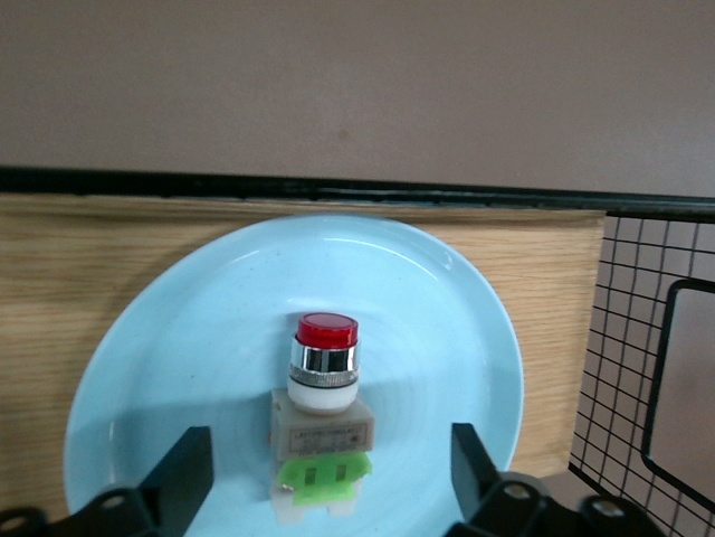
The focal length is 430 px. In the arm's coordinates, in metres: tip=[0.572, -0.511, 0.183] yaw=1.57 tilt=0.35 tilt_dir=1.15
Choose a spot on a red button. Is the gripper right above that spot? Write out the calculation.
Red button: pixel (325, 420)
Going straight down, the gripper lands at: (333, 437)
Gap right in the picture ≈ -0.003 m
Gap up in the picture ≈ 0.008 m
Picture right, in the arm's axes = (cos(yaw), sin(yaw)) = (cos(1.57), sin(1.57)) = (0.001, 1.000)
Picture up, in the arm's axes = (-sin(yaw), cos(yaw)) = (-1.000, 0.001)
Move = gap right × picture right + gap up × picture up = -0.003 × (0.001, 1.000) + 0.008 × (-1.000, 0.001) = (-0.008, -0.003) m
New position = tip + move = (0.572, -0.511) + (-0.008, -0.003) = (0.564, -0.514) m
Length of the move = √((-0.008)² + (-0.003)²) = 0.009 m
Lined up (within 0.02 m)? 0.009 < 0.02, so yes
